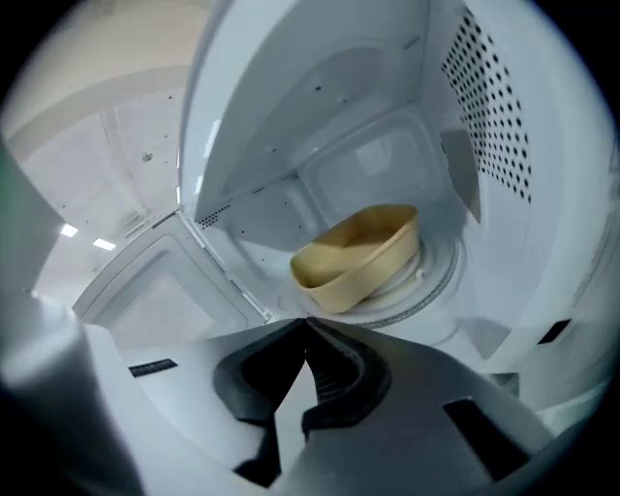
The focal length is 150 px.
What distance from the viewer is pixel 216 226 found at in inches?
8.33

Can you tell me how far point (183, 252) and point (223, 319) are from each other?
12.5 centimetres

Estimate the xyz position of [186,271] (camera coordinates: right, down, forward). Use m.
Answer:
(-0.180, 0.040, 0.178)

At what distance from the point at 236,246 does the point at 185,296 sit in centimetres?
11.5

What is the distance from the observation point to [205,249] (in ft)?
0.642

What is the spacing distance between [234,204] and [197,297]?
16.7 centimetres

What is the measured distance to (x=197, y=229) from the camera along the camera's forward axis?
0.188 meters

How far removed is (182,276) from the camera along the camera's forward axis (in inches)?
6.87

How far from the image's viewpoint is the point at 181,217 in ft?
0.569

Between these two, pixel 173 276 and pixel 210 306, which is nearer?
pixel 173 276

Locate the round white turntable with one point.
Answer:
(441, 278)

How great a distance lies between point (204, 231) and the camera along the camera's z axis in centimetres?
19.6

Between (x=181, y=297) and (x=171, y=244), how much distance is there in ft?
0.263

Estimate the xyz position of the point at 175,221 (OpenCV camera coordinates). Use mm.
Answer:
(-191, -34, 168)

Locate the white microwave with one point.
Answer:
(485,126)

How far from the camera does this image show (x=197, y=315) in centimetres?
18.4

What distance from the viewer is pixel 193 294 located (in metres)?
0.183
